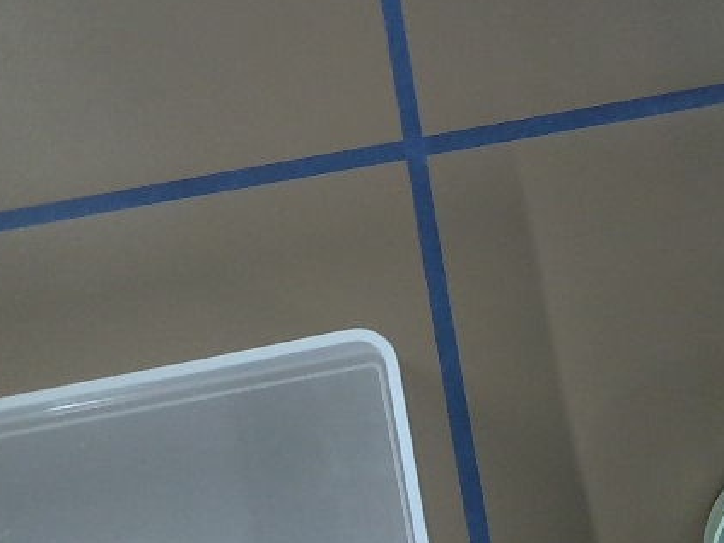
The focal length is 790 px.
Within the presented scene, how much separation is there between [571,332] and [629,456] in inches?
2.53

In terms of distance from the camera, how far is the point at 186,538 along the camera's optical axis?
39.1 centimetres

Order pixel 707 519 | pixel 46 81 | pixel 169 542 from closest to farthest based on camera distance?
pixel 707 519
pixel 169 542
pixel 46 81

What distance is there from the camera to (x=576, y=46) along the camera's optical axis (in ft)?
1.279

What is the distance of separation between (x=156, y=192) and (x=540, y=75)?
202 mm

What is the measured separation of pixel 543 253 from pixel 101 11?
25.9cm

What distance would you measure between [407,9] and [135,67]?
0.143 metres

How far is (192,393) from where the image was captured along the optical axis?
39.6 cm

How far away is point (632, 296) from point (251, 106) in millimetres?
212

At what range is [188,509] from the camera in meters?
0.392

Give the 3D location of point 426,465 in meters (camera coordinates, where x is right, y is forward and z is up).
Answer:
(0.031, 0.383, -0.093)

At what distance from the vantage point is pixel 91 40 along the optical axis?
41.6 cm

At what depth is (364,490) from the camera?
384mm

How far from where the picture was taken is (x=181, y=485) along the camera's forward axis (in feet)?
1.290

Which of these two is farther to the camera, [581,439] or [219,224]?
[219,224]

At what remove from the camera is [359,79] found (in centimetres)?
40.0

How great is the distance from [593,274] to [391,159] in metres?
0.114

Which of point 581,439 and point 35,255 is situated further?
point 35,255

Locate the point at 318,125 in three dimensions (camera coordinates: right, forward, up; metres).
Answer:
(-0.022, 0.401, 0.074)

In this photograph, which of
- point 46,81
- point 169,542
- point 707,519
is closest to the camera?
point 707,519

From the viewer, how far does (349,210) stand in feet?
1.298

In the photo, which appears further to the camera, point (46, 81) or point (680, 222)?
point (46, 81)

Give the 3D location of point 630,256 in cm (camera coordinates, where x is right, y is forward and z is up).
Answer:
(13.1, 38.0, 0.7)
